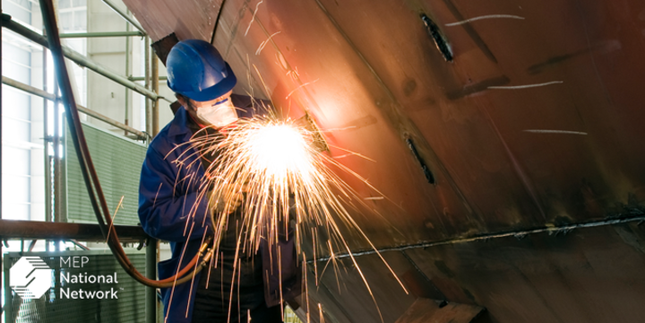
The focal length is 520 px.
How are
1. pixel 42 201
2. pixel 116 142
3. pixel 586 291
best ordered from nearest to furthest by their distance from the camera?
pixel 586 291 → pixel 116 142 → pixel 42 201

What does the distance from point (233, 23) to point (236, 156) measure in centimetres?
56

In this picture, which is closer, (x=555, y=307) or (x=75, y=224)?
(x=555, y=307)

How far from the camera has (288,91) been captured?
6.23 ft

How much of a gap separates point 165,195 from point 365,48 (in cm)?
122

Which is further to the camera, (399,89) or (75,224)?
(75,224)

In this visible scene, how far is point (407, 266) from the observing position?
1.93 m

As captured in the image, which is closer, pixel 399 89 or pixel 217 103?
pixel 399 89

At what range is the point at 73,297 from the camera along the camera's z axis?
3.29 metres

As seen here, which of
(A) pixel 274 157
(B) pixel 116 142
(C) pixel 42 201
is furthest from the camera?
(C) pixel 42 201

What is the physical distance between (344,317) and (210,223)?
4.11 feet

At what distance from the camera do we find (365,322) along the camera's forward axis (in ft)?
8.91

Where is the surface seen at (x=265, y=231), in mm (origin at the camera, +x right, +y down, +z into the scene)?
(-248, 306, 2242)

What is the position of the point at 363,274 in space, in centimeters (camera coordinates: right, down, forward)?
(18, 51, 234)

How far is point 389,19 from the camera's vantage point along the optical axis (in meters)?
1.21

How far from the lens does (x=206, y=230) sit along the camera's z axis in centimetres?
213

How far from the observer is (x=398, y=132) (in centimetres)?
145

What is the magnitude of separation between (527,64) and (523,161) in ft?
0.82

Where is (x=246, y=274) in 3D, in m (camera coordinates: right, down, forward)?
(-0.33, 0.48, 2.22)

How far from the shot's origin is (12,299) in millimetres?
2889

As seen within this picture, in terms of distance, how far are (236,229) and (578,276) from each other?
1.39m

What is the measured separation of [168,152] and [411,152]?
1.16 m

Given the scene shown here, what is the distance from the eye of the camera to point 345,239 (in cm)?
230
